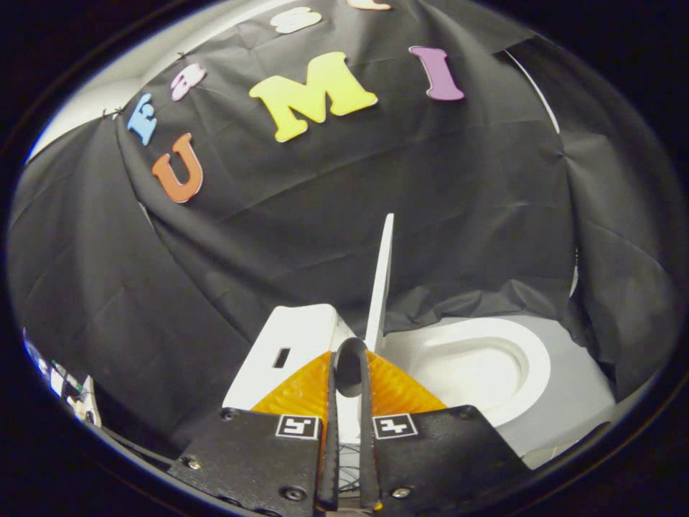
> Could you check if the point located at 288,345 is closer to the camera than 0.68 m? (Y/N)
Y
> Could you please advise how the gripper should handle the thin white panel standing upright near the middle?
Grip its edge and move it slowly
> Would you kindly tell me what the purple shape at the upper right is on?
On the black cloth
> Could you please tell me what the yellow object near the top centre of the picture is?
A letter M
> Which is further into the scene, the bowl located at 481,362 or the spot at 204,261?
the spot at 204,261
> Could you estimate how far the spot at 158,256 is from the camera, in m? Round it.
approx. 0.89 m
